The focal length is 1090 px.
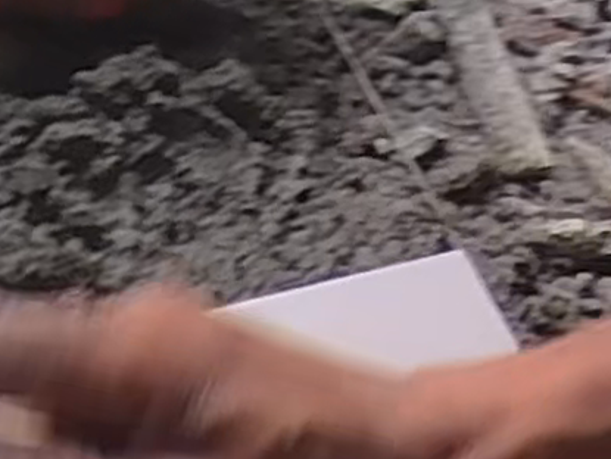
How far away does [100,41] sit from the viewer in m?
0.784

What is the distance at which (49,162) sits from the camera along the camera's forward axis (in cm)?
61.8

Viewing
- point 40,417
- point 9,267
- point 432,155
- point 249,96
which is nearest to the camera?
point 40,417

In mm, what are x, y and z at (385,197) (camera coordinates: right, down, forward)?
(48, -20, 663)

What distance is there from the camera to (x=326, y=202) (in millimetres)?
649

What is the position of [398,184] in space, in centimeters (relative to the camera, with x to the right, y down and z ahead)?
(5.7, -2.8, 67.8)

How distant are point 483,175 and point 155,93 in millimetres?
226

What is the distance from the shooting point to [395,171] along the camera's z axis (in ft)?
2.251

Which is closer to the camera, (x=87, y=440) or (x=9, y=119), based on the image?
(x=87, y=440)

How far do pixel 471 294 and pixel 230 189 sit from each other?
152 millimetres

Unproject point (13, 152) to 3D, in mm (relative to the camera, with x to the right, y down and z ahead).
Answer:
(-170, -45, 623)

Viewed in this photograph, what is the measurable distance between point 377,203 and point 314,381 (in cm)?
42.5

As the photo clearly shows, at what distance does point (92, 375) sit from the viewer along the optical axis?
0.730ft

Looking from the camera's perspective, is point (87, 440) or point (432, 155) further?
point (432, 155)

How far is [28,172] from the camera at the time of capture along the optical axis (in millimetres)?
613

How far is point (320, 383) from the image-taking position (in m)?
0.238

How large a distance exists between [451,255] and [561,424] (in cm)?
37.2

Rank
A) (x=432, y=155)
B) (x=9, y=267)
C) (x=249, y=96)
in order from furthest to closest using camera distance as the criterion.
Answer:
(x=432, y=155)
(x=249, y=96)
(x=9, y=267)

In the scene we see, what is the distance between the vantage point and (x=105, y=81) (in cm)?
63.8

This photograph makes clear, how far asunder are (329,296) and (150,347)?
38.3cm

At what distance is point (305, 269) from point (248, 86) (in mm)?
122

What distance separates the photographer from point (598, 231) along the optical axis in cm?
70.9

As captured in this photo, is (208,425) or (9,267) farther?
(9,267)
